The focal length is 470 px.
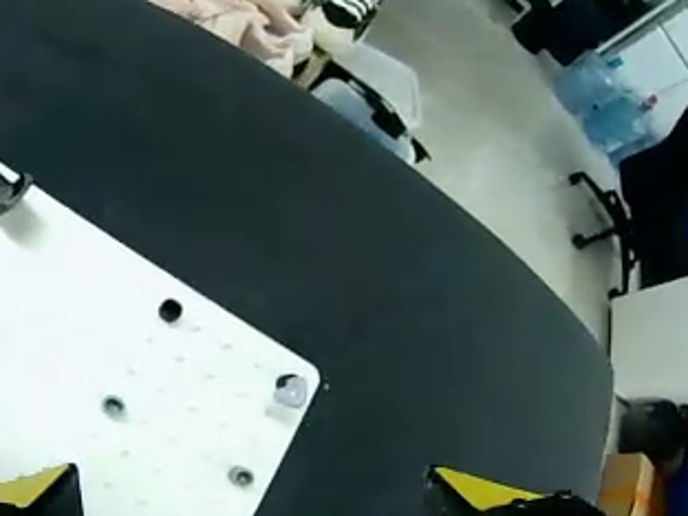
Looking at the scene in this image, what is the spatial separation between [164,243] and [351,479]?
0.191 meters

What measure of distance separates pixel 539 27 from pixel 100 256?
9.685 feet

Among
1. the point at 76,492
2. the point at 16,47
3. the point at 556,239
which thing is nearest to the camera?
the point at 76,492

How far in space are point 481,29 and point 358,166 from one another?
2.389 meters

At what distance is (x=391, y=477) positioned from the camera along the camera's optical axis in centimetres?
29.3

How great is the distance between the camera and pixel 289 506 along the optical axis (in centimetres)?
25.0

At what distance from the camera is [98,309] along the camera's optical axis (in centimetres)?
22.1

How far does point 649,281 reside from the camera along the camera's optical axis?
207.0 centimetres

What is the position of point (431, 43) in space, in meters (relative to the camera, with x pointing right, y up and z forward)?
(0.427, 0.971, 1.937)

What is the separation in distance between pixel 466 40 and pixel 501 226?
1041mm

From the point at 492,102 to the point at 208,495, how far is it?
2150 mm

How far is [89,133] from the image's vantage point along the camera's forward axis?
0.258 m

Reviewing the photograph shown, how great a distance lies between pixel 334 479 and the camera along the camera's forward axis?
0.271 metres

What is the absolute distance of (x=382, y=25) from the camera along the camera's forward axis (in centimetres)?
179.7

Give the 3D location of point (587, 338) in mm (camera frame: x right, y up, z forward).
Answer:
(283, -83, 477)

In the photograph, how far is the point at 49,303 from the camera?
20.8 centimetres

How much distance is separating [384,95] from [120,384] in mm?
1508

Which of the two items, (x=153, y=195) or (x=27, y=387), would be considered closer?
(x=27, y=387)

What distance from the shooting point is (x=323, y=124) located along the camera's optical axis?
14.14 inches

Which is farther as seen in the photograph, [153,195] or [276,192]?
[276,192]

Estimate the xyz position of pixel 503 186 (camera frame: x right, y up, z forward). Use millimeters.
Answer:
(663, 299, 1827)

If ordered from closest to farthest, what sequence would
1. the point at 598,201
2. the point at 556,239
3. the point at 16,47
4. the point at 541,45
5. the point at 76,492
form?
the point at 76,492, the point at 16,47, the point at 556,239, the point at 598,201, the point at 541,45

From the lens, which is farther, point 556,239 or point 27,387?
point 556,239
